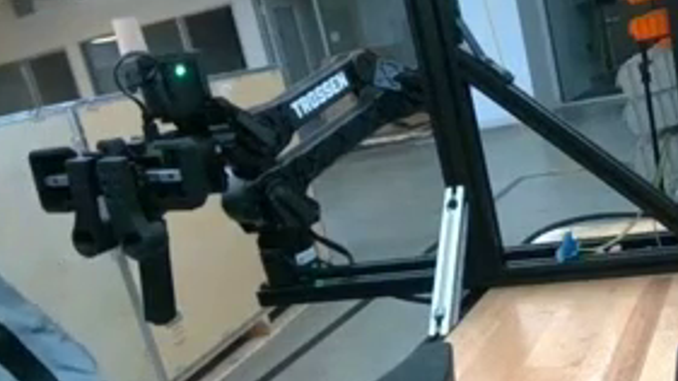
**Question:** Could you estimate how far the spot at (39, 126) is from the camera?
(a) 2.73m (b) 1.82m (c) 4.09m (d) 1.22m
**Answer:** a

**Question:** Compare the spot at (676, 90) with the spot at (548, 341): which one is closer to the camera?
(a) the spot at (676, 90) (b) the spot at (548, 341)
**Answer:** b

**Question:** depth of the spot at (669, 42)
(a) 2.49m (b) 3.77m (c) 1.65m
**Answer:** a

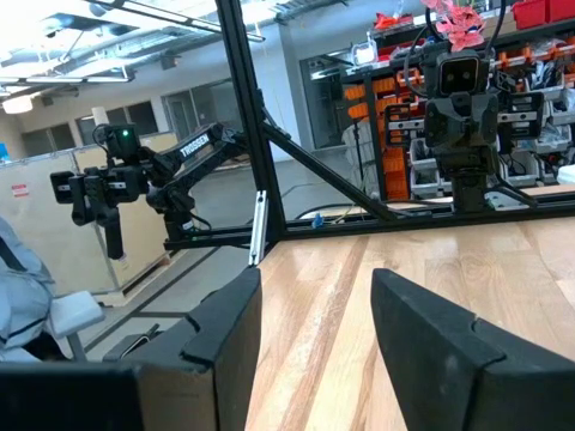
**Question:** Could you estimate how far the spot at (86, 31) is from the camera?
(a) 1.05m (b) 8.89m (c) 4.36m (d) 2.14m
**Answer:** c

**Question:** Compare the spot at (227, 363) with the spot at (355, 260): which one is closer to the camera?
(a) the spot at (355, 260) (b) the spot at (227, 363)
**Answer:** b

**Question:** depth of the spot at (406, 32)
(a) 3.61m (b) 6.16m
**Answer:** a

